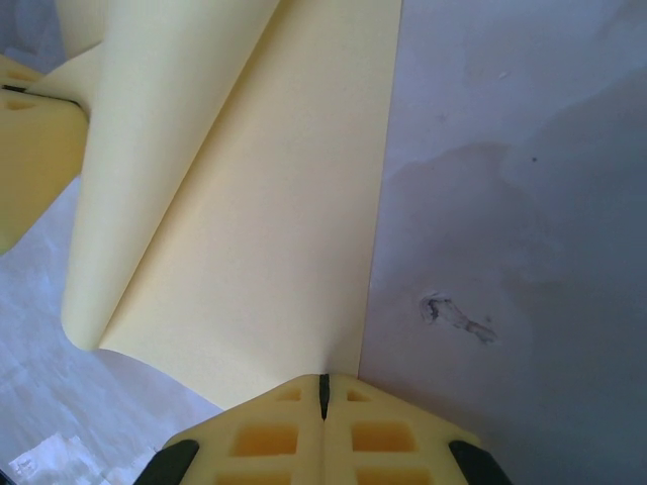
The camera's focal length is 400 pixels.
How far does the surface at (324, 262) lie from the point of view of this shot?
Answer: About 8 cm.
In this picture, how far from the camera is the surface at (372, 158)?
Answer: About 7 cm.
is the surface at (222, 396) nearer to camera compared to the surface at (252, 47)
Answer yes or no.
Answer: No.
Is it the case that the surface at (106, 469) is closer to the camera than the surface at (363, 38)? Answer yes or no.
Answer: No.
Tell me the distance from the viewpoint to the surface at (274, 224).
Answer: About 9 cm.
